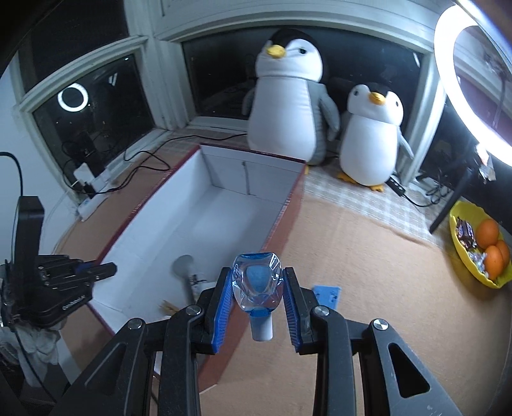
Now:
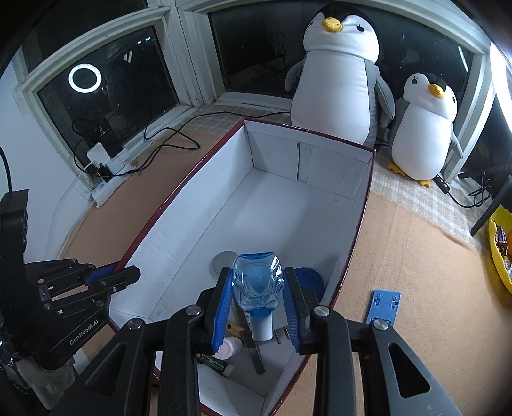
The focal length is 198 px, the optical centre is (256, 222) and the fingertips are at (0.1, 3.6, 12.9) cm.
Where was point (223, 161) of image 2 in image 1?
[184, 179]
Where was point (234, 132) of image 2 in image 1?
[192, 154]
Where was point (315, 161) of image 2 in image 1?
[258, 176]
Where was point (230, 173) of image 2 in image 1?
[190, 189]
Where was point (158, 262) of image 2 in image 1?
[128, 263]
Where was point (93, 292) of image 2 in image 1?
[81, 277]
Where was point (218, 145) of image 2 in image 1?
[178, 165]
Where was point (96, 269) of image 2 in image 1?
[83, 263]
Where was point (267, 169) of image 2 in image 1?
[222, 185]
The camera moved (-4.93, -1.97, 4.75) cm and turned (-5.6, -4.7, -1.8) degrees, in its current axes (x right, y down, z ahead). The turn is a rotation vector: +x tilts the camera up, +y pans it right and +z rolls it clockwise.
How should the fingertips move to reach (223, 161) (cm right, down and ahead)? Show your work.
Same point in image 1: (184, 179)
Lens distortion: too large to triangulate
Depth by eye ≈ 25.7 cm
Right of the camera ≈ -4.5 cm
Down from the camera ≈ -8.3 cm
Offset = (right, down, depth) - fingertips = (-4.5, -8.3, 25.7) - (0.1, 3.6, 12.9) = (-4.6, -11.9, 12.8) cm
Between the fingers? no
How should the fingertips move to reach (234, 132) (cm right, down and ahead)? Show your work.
Same point in image 1: (192, 154)
Lens distortion: too large to triangulate
Depth by eye ≈ 25.2 cm
Right of the camera ≈ -3.1 cm
Down from the camera ≈ -12.4 cm
Offset = (right, down, depth) - fingertips = (-3.1, -12.4, 25.2) - (0.1, 3.6, 12.9) = (-3.2, -16.0, 12.3) cm
Between the fingers? no
